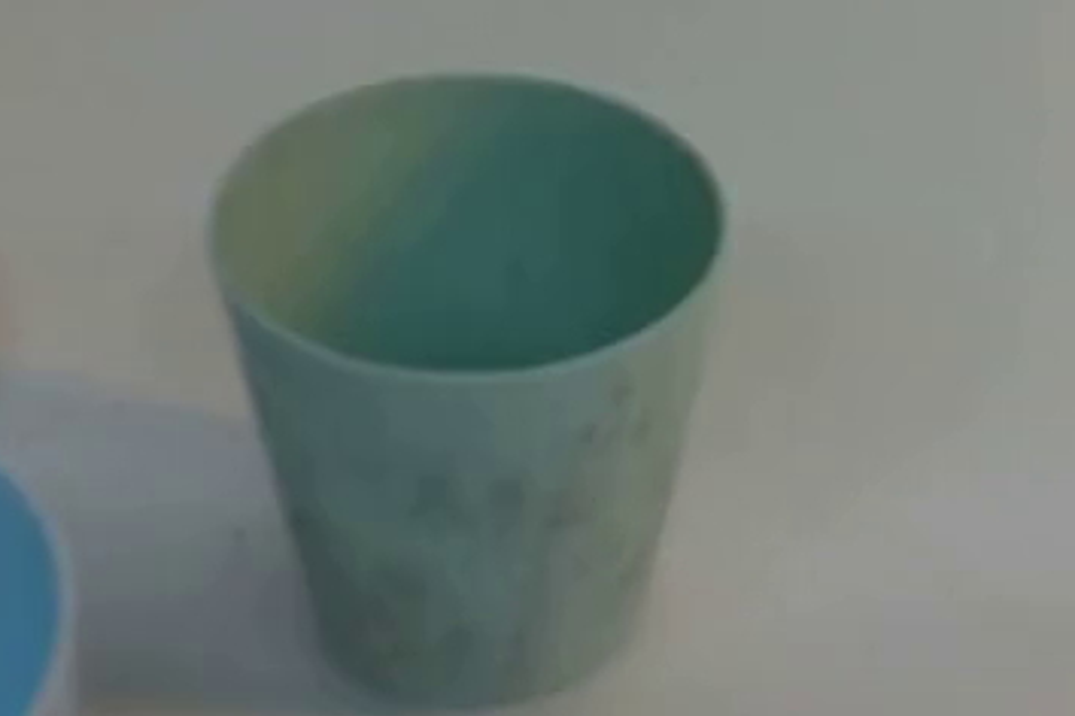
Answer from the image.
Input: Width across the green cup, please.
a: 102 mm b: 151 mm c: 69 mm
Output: c
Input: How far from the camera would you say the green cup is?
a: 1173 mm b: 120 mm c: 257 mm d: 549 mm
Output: c
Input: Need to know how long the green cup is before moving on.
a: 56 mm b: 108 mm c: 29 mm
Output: b
